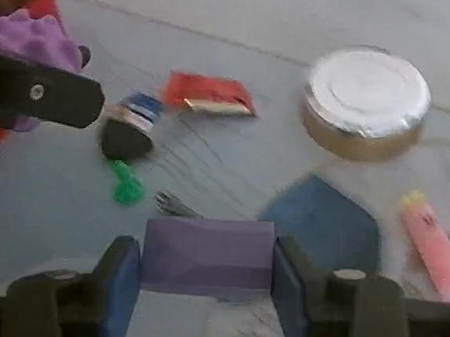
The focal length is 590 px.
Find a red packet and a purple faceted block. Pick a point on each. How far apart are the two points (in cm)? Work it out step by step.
Red packet: at (211, 97), depth ≈ 35.6 cm
Purple faceted block: at (207, 255), depth ≈ 14.5 cm
Gap across the image ≈ 4.6 cm
Depth gap = 35.6 - 14.5 = 21.1 cm
Distance = √(gap across the image² + depth gap²) = √(4.6² + 21.1²) = 21.6 cm
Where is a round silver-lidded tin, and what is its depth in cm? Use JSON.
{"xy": [366, 100], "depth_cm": 33.3}
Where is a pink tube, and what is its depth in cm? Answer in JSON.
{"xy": [437, 250], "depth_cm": 27.2}
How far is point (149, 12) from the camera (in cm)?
45.2
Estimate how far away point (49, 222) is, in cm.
32.0
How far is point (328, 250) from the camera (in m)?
0.29
